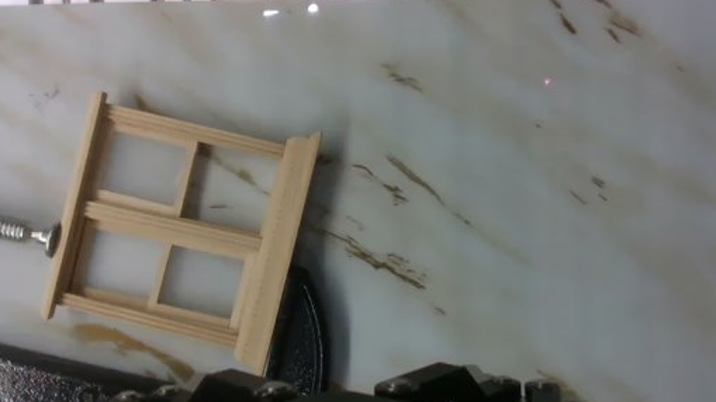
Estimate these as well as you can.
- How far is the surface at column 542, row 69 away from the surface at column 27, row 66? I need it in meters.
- approximately 0.342 m
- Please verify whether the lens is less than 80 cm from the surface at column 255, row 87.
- yes
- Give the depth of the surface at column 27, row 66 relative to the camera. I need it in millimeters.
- approximately 416 mm
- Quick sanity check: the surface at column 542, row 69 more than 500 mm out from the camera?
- no
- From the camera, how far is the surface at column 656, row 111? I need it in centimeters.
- approximately 43.2 cm
